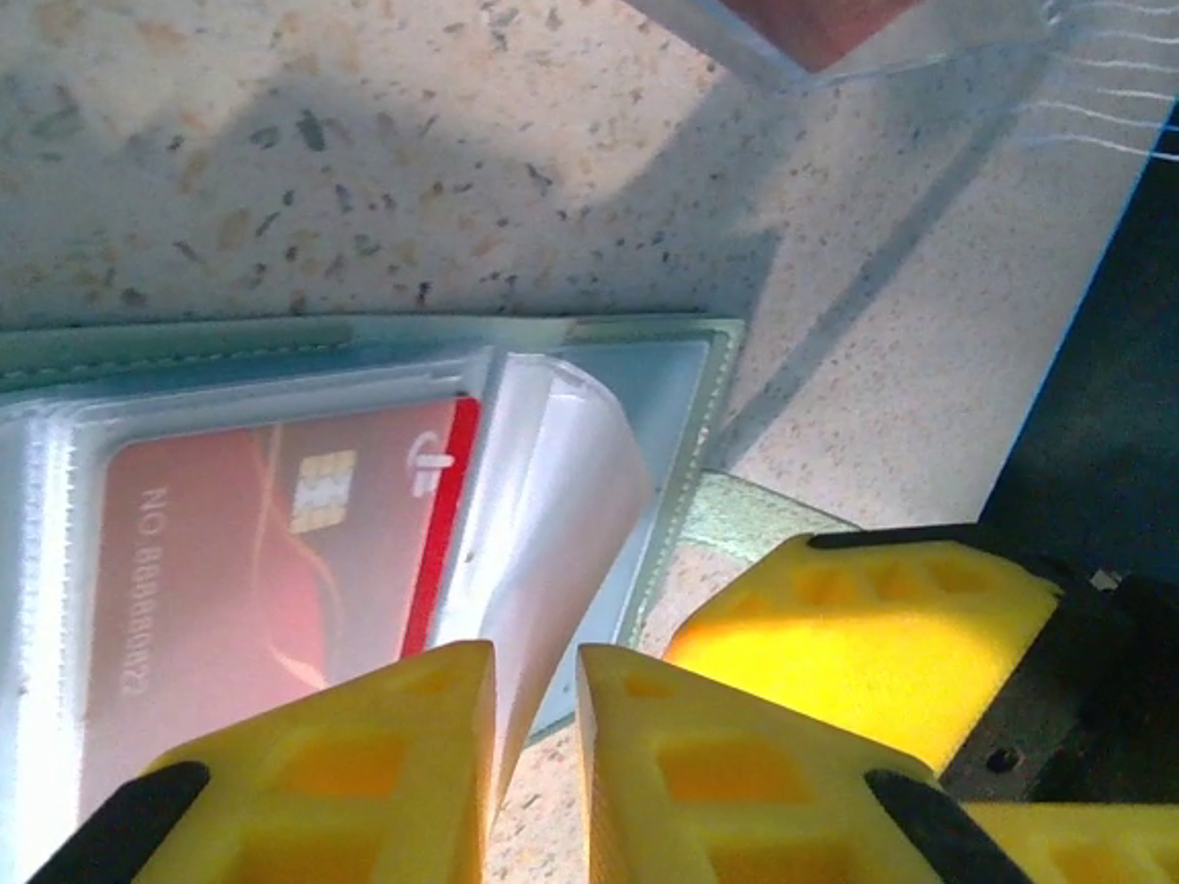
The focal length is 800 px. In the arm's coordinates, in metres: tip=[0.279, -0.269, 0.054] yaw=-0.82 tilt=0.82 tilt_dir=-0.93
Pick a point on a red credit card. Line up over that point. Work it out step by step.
Red credit card: at (271, 565)
Spot straight below the gripper: (375, 556)
Error right in the picture ≈ -0.015 m
Error up in the picture ≈ 0.009 m
Picture right, in the arm's axes = (cos(yaw), sin(yaw)) = (cos(-0.82), sin(-0.82)) = (0.682, -0.731)
Picture up, in the arm's axes = (-sin(yaw), cos(yaw)) = (0.731, 0.682)
Move = error right × picture right + error up × picture up = -0.015 × (0.682, -0.731) + 0.009 × (0.731, 0.682) = (-0.004, 0.017) m
Target = tip + move = (0.279, -0.269) + (-0.004, 0.017) = (0.275, -0.252) m
Length of the move = √((-0.004)² + 0.017²) = 0.017 m
Lined up before moving (within 0.02 m)? 0.017 < 0.02, so yes
